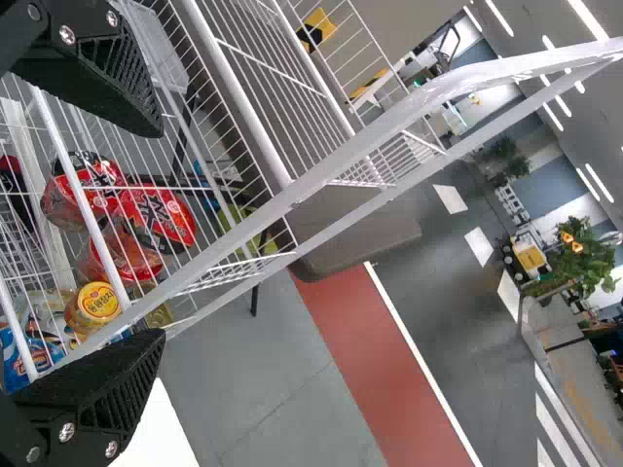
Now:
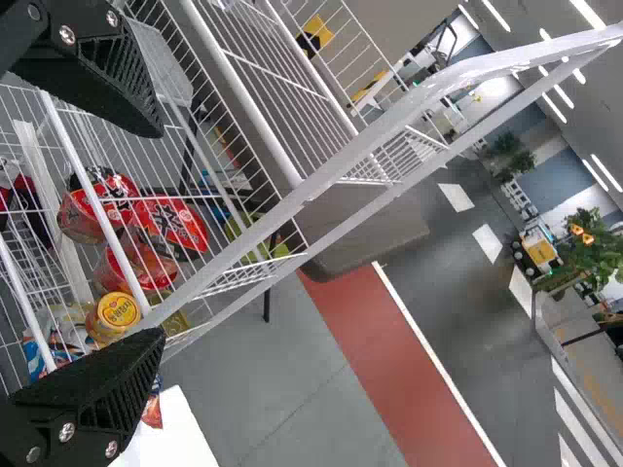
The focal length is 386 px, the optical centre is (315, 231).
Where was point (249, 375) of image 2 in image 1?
[233, 369]
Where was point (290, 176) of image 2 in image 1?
[280, 176]
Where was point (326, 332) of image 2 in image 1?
[313, 328]
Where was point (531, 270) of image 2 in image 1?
[519, 275]
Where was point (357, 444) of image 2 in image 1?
[338, 442]
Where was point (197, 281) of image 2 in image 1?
[181, 276]
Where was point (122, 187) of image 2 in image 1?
[109, 173]
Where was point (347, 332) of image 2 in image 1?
[334, 329]
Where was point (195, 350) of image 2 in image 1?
[179, 342]
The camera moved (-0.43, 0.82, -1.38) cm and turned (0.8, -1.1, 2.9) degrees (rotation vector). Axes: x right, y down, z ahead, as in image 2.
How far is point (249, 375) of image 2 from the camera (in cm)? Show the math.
In image 1: (233, 369)
Lens distortion: small
With the camera's turn undone = (233, 369) rotated by (-0.8, 1.1, -2.9) degrees = (248, 378)
Parallax in y = 378 - 375 = 3 px, too small to triangulate
Depth by eye ≈ 138.7 cm
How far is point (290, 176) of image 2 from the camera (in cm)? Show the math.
In image 1: (280, 176)
Lens distortion: small
With the camera's turn undone = (280, 176) rotated by (-0.8, 1.1, -2.9) degrees = (285, 183)
Parallax in y = 183 - 176 = 7 px, too small to triangulate
Depth by eye ≈ 35.1 cm
